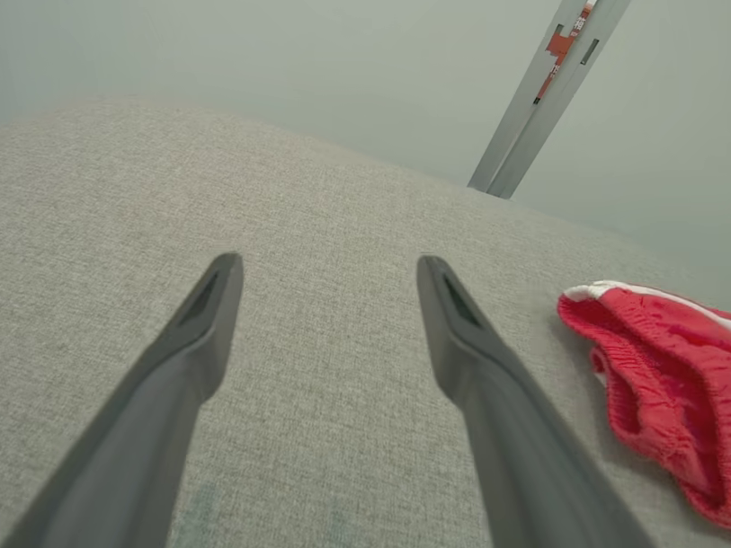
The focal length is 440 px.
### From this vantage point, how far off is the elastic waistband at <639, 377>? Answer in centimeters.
22.4 cm from the camera.

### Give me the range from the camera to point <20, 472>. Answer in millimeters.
Point <20, 472> sits about 138 mm away.

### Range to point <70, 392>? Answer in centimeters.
16.1 cm, roughly.

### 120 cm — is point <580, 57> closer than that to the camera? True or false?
True.

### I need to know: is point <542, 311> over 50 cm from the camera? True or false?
False.

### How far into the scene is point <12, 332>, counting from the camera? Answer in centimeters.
17.0 cm.

